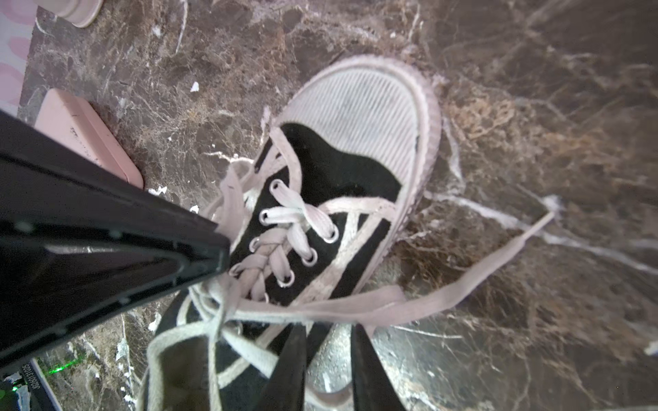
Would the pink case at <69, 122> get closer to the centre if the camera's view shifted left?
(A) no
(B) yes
(B) yes
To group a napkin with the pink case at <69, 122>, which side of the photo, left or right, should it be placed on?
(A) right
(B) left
(B) left
